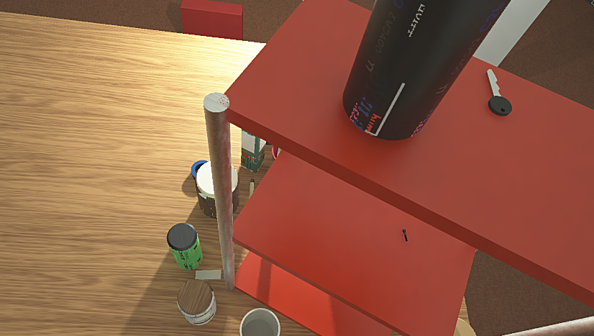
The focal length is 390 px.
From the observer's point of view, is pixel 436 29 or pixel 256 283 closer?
pixel 436 29

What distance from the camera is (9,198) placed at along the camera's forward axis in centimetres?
81.7

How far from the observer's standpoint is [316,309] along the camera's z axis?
768 millimetres

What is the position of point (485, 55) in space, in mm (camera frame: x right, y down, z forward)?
(1023, -610, 2096)

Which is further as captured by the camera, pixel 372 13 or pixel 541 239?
pixel 541 239

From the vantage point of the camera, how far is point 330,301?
2.557 ft

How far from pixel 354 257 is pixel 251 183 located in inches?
16.44

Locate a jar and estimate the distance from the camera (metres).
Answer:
(196, 301), 0.655 metres

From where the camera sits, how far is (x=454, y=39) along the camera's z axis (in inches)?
8.08

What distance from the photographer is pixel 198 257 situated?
0.760 metres

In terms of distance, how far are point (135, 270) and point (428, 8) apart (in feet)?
2.489

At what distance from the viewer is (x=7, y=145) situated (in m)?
0.876

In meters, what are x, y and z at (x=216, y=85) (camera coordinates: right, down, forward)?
(-0.219, -0.223, 1.044)

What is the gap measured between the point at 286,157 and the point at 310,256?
16.0 centimetres

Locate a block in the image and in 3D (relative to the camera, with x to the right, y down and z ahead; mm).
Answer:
(208, 275), at (-179, 217, 782)

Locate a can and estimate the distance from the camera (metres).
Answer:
(185,245), 0.681 metres

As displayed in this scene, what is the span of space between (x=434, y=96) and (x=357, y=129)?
66 millimetres

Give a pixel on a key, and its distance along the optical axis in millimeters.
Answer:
(496, 99), 327 millimeters

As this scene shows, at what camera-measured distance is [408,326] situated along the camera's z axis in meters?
0.501

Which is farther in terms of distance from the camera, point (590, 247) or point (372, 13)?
point (590, 247)

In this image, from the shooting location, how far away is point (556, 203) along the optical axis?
0.285 m
